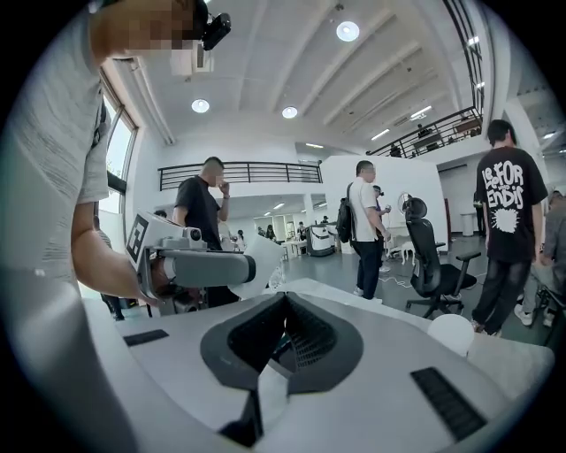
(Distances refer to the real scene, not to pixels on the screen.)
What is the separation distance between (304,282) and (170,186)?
5.105m

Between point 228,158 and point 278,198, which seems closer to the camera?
point 228,158

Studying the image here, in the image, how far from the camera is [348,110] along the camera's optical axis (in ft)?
15.315

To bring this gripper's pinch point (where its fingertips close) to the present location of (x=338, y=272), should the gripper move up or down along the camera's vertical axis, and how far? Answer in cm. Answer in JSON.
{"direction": "down", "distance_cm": 95.3}

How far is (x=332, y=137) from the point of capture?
5.896 metres

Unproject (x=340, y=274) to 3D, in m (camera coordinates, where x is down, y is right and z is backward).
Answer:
(1.004, 1.129, -2.608)

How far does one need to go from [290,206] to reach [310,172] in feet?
6.356

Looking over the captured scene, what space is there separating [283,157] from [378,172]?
11.627 feet

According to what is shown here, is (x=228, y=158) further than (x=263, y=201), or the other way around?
(x=263, y=201)

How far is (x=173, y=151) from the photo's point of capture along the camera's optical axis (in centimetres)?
349.8

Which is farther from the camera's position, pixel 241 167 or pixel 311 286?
pixel 241 167

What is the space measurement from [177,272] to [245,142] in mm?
5608

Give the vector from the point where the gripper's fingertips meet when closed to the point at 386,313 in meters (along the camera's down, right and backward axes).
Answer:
(0.260, 0.367, -0.258)

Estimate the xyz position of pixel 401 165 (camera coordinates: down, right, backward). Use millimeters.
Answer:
(-1602, 2972, -2644)

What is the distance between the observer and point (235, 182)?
4284mm

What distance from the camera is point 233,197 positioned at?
4.339 meters

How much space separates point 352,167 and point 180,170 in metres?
5.736

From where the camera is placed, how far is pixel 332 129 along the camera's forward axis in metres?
5.885

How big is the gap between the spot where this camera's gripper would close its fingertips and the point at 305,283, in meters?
0.758

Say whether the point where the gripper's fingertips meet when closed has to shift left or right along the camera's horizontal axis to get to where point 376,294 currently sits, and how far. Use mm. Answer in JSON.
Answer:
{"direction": "right", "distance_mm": 1305}

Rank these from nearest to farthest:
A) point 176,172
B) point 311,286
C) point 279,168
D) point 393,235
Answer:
point 311,286
point 393,235
point 176,172
point 279,168

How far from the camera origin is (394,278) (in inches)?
72.33

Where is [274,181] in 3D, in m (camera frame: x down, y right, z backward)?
(-1.676, -0.429, -4.819)

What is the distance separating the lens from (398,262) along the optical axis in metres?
2.400

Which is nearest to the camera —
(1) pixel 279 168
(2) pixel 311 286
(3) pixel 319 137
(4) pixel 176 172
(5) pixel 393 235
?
(2) pixel 311 286

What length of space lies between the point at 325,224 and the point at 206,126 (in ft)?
18.433

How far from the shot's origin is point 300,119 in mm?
5255
